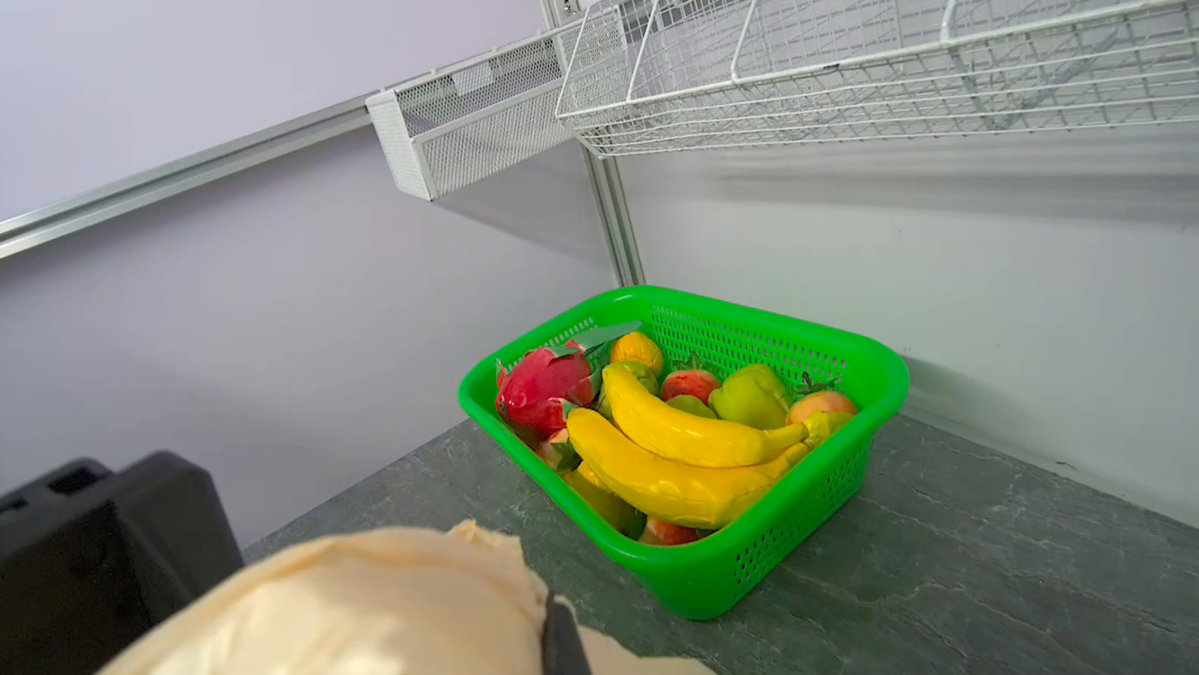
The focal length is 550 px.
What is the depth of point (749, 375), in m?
0.477
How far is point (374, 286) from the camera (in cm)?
68.6
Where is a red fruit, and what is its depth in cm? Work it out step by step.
Location: (549, 381)
Endpoints: (529, 353), (561, 428)
Span in pixels = √((561 − 529)² + (428 − 353)²) = 82 px
True span ≈ 8.1 cm
Depth = focal length × true span ÷ span in pixels = 550 × 8.1 ÷ 82 = 54.3 cm
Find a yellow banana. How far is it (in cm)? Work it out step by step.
Location: (690, 438)
Endpoints: (607, 400), (777, 455)
Span in pixels = √((777 − 607)² + (455 − 400)²) = 179 px
True span ≈ 13.3 cm
Depth = focal length × true span ÷ span in pixels = 550 × 13.3 ÷ 179 = 40.9 cm
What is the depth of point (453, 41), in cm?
67.1
